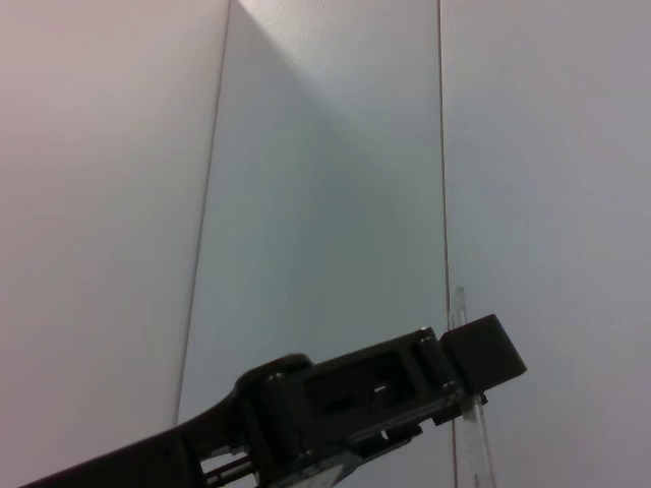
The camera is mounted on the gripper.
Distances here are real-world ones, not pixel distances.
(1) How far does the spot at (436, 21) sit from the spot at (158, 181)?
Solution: 42.2 centimetres
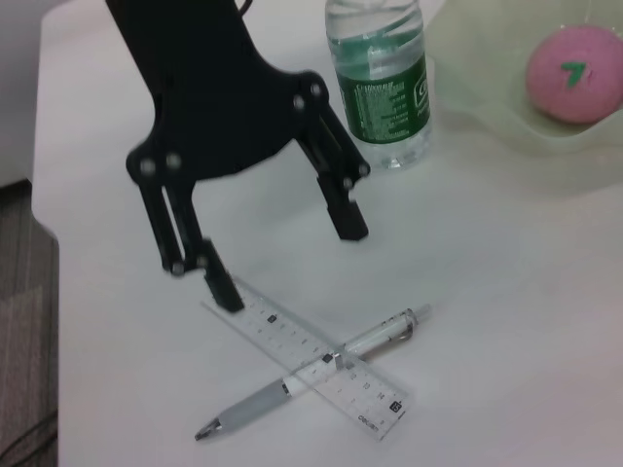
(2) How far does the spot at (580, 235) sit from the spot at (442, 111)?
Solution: 15.4 centimetres
